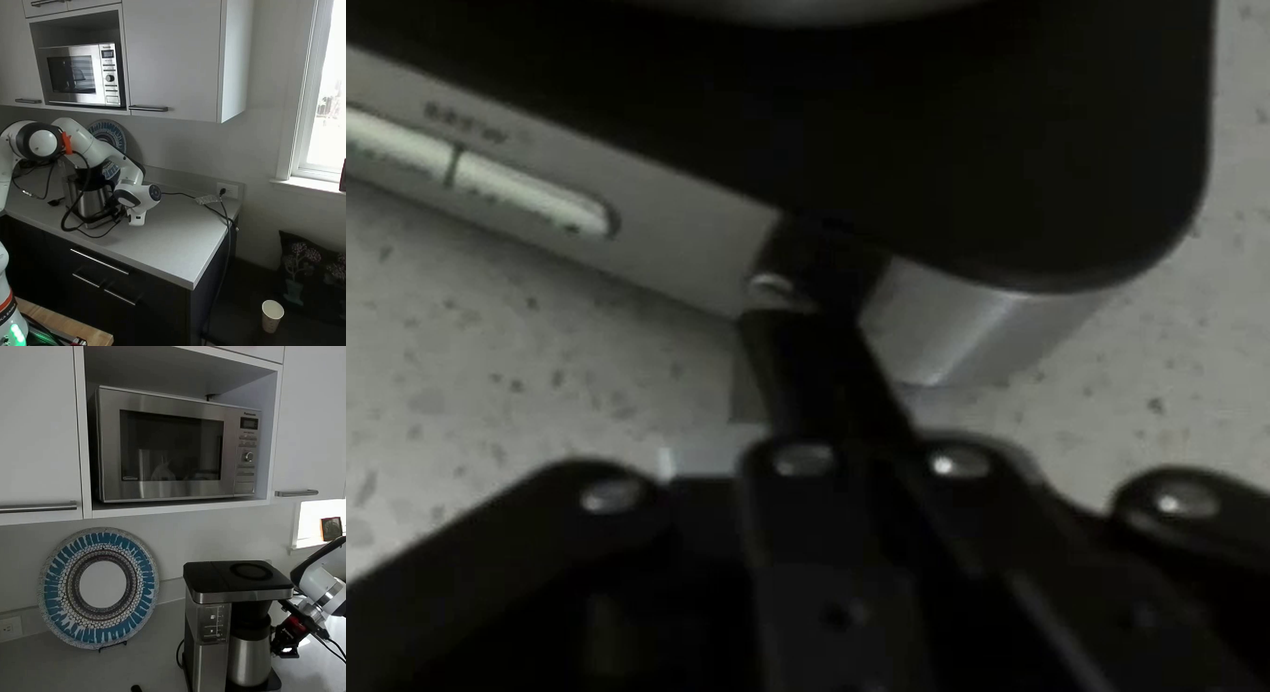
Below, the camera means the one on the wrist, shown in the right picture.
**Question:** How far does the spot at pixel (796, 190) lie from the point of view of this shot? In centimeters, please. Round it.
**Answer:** Approx. 16 centimeters.

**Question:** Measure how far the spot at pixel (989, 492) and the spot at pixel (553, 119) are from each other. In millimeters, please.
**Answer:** Approx. 62 millimeters.

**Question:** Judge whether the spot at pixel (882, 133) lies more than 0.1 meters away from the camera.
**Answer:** Yes.

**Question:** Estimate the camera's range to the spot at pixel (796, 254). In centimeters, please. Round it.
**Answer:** Approx. 16 centimeters.

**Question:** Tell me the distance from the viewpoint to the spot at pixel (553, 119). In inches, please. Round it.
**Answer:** Approx. 6 inches.

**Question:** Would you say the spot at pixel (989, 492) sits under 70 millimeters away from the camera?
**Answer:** No.

